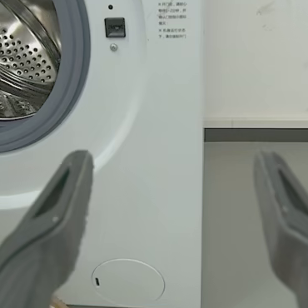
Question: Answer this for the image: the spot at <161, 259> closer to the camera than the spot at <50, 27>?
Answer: yes

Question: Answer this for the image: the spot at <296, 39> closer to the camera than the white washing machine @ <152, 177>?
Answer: no

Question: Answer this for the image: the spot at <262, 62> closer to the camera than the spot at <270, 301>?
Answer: no

